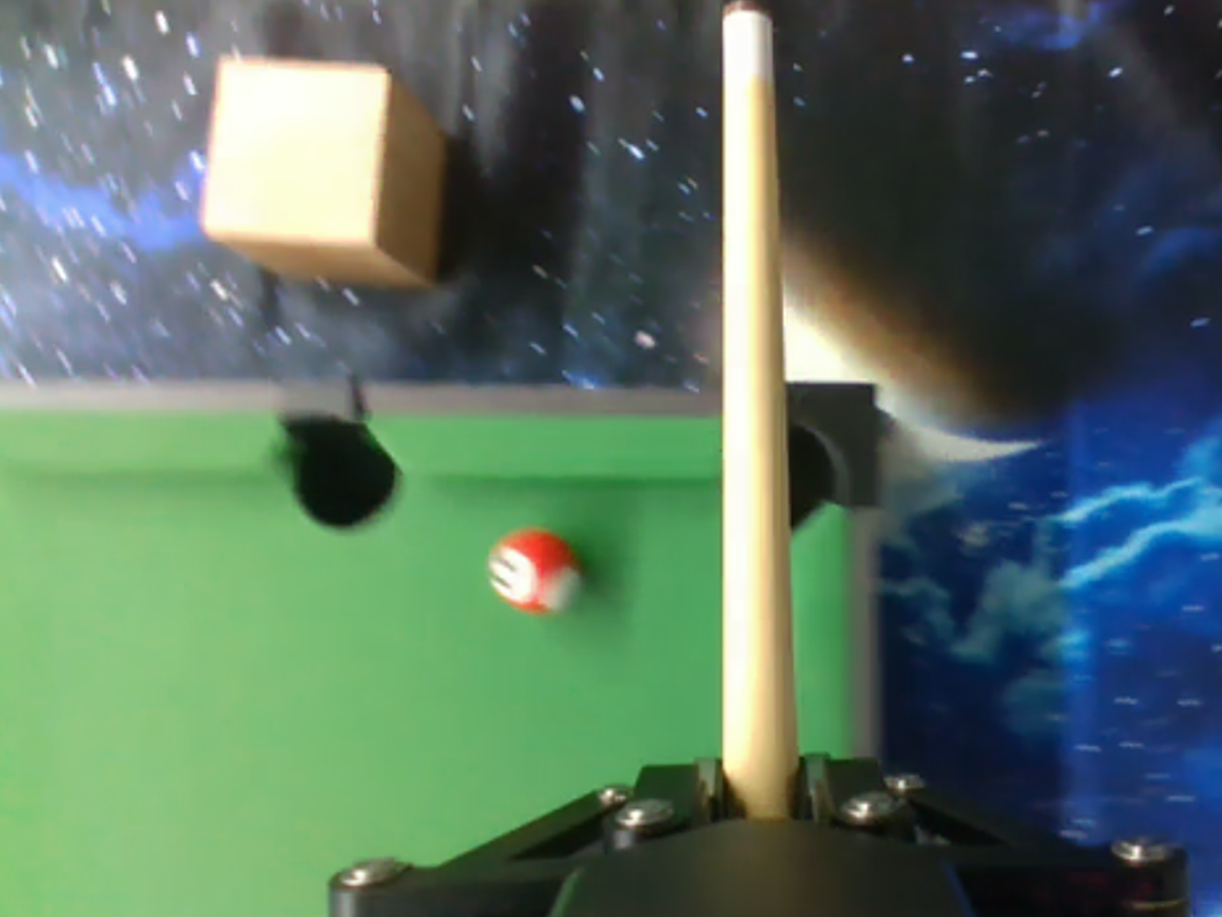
distance from the ball at (x=529, y=563) to the cue at (x=758, y=671) is roughly 7.8 inches
The ball has a width of 1.1 inches.
Depth-wise, of the ball and the cue, the nearer is the cue.
